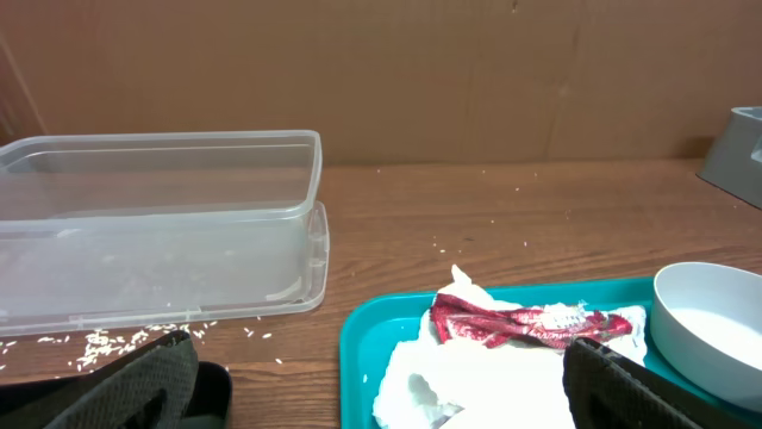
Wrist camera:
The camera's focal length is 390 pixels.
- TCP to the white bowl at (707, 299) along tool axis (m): 0.192
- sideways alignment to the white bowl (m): right: 0.278
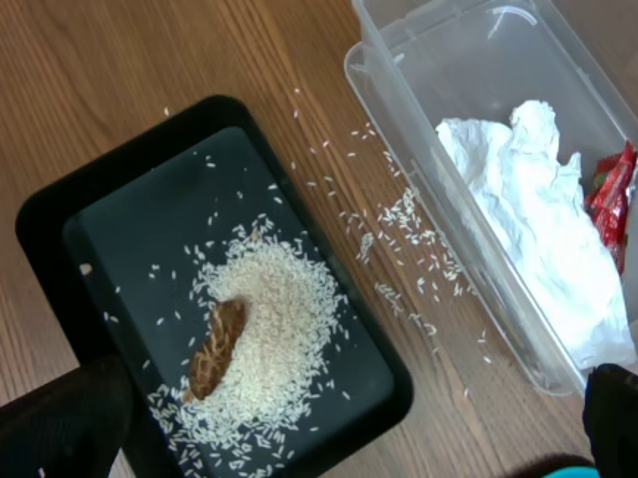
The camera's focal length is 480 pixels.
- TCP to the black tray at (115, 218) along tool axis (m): 0.266
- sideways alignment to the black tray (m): left: 0.194
